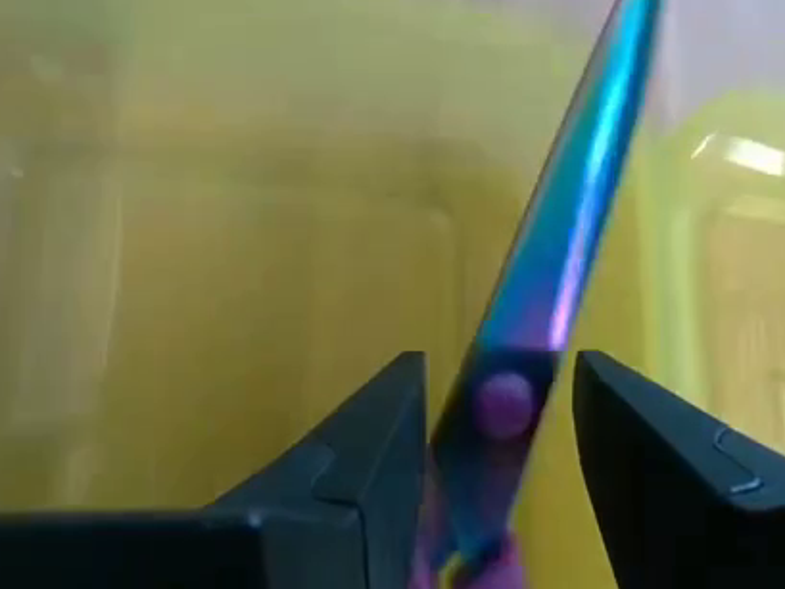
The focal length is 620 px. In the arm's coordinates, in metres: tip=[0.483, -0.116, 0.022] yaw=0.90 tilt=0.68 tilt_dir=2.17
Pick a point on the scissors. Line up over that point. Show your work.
Scissors: at (555, 286)
Spot straight below the gripper: (501, 375)
Offset right in the image ~ 0.006 m
Offset up in the image ~ 0.014 m
Image right, in the arm's axes = (cos(yaw), sin(yaw)) = (cos(0.90), sin(0.90)) = (0.622, 0.783)
Image up, in the arm's axes = (-sin(yaw), cos(yaw)) = (-0.783, 0.622)
Move = offset right * image right + offset up * image up = 0.006 * (0.622, 0.783) + 0.014 * (-0.783, 0.622) = (-0.007, 0.013) m
Goal = tip + move = (0.483, -0.116) + (-0.007, 0.013) = (0.476, -0.103) m
Distance to move = sqrt((-0.007)**2 + 0.013**2) = 0.015 m
Lined up before the move (within 0.02 m)? 0.015 < 0.02, so yes
